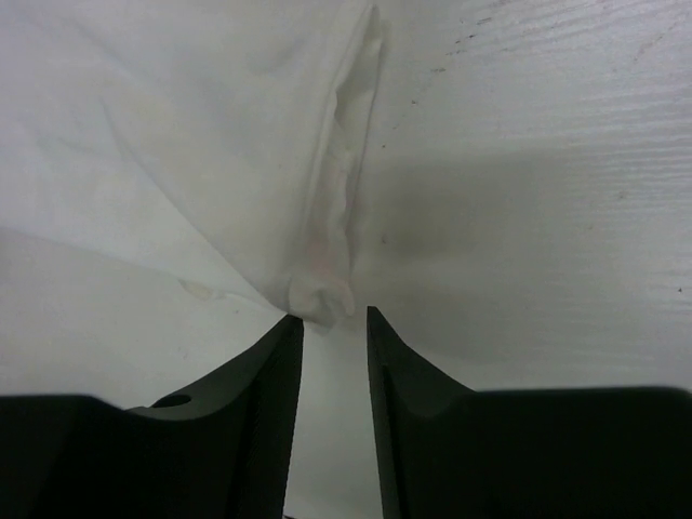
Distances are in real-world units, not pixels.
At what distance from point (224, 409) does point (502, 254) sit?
0.104m

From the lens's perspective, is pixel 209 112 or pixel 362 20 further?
pixel 209 112

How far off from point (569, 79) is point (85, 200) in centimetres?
21.0

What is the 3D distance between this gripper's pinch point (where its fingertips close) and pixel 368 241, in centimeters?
3.1

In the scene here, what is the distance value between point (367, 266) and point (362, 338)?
0.103 feet

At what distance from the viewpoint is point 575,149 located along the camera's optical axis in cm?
12.1

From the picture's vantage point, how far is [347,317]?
0.170m

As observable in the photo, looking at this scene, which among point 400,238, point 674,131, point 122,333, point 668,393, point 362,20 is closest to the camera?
point 668,393

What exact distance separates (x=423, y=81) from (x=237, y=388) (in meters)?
0.105

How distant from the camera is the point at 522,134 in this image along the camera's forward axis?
125 mm

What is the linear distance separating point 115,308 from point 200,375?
6.1cm

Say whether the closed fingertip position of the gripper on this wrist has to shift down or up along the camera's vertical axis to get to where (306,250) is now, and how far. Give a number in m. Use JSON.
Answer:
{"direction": "up", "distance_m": 0.024}

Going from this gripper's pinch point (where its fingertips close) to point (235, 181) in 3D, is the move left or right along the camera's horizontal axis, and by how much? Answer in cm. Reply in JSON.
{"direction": "left", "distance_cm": 3.9}

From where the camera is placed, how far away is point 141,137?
0.583 ft

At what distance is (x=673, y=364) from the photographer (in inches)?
5.08

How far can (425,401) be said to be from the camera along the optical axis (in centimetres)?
7.1

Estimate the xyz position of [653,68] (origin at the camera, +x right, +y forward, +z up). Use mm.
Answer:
(79, 108, 50)

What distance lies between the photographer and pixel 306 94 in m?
0.143

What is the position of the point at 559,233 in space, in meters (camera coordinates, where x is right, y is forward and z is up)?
(0.065, 0.130, 0.009)

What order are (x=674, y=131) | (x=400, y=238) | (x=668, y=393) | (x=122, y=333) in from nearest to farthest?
(x=668, y=393) < (x=674, y=131) < (x=400, y=238) < (x=122, y=333)

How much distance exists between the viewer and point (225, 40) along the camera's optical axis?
0.150 metres

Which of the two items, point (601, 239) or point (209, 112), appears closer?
point (601, 239)

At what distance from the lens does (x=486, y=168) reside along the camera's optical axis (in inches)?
5.20

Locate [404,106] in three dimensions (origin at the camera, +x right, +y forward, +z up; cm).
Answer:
(1.8, 13.6, 5.0)

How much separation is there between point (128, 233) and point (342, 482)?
15.7 cm

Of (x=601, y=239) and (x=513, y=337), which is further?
(x=513, y=337)

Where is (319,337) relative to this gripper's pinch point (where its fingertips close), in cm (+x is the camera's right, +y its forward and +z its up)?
(-0.7, 3.1, -1.2)
